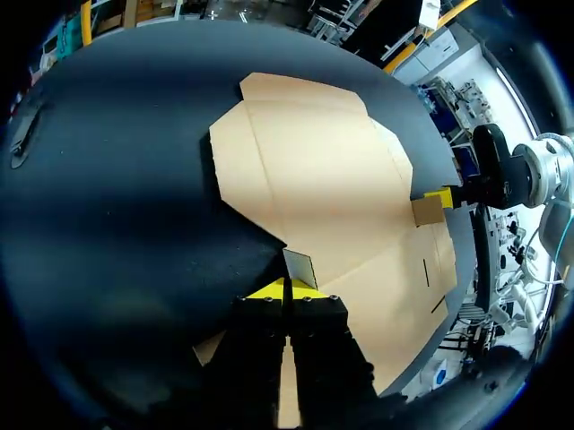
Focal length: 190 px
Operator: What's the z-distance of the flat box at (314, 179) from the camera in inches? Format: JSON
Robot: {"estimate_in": 6}
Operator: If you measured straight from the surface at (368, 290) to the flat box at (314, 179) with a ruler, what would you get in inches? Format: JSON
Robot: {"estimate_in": 4}
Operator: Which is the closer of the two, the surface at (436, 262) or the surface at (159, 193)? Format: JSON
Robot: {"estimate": "surface at (159, 193)"}
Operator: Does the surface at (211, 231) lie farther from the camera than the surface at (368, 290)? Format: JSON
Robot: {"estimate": false}
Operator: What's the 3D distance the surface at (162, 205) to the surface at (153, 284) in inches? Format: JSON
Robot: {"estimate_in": 2}
